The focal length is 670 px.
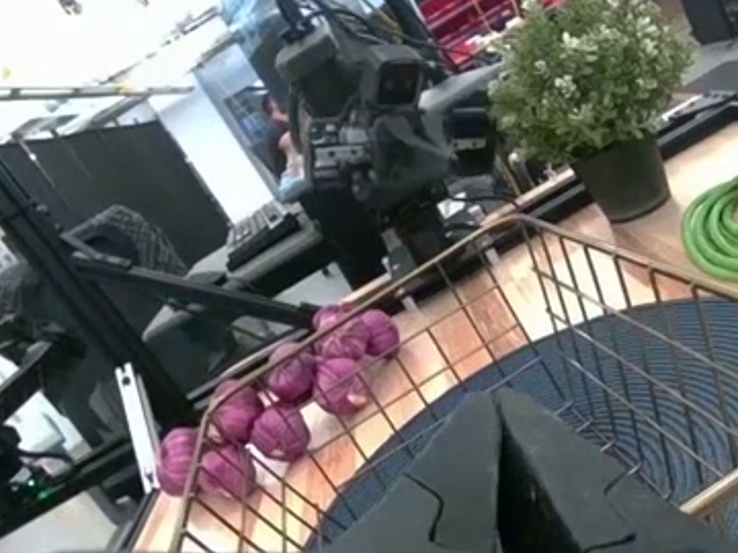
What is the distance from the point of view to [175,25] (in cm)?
345.6

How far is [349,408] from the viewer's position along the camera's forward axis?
560 mm

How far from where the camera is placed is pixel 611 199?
60.1 cm

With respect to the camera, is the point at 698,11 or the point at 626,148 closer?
the point at 626,148

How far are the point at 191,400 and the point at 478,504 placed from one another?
795mm

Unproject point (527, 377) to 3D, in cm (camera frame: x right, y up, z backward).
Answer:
(10.8, -6.9, -44.1)

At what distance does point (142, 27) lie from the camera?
3396mm

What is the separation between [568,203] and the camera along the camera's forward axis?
704mm

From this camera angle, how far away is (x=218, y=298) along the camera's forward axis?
0.809 meters

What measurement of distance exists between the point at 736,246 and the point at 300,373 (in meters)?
0.360

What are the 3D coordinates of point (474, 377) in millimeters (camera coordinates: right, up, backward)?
(78, -75, -483)

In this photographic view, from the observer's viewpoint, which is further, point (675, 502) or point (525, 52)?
point (525, 52)

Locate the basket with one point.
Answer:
(587, 345)

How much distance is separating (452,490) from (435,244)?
68.5 centimetres

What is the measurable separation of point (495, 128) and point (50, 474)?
70.7 centimetres

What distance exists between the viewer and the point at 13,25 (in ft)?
10.808

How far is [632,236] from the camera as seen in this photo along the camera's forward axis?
0.561 metres

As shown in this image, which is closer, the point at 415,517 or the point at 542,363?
the point at 415,517
